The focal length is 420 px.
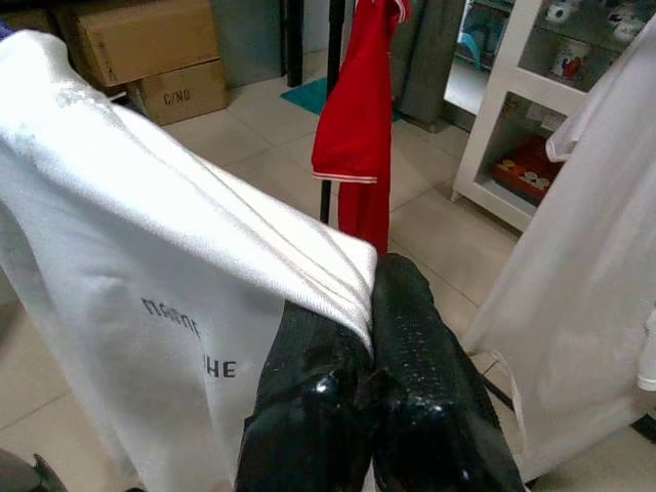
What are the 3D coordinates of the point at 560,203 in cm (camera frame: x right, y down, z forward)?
(36.3, -5.6, 64.0)

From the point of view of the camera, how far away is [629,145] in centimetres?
51.8

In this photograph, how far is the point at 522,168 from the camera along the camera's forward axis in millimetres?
1356

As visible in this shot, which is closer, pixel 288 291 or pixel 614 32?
pixel 288 291

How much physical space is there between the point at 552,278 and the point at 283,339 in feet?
2.367

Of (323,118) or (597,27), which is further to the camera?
(597,27)

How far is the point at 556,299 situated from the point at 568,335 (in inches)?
2.63

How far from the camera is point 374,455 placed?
0.063 m

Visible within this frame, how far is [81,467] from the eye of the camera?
818 mm

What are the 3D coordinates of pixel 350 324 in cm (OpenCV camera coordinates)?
(0.4, 1.4, 6.6)

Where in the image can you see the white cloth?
(204, 246)

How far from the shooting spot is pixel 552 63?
1.053m

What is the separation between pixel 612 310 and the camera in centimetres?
54.3

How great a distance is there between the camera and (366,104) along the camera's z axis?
57.0 cm

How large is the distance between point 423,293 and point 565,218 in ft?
2.174

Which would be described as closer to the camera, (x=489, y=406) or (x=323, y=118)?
(x=489, y=406)

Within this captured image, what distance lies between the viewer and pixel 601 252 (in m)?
0.554

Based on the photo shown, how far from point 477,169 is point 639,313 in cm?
90.1
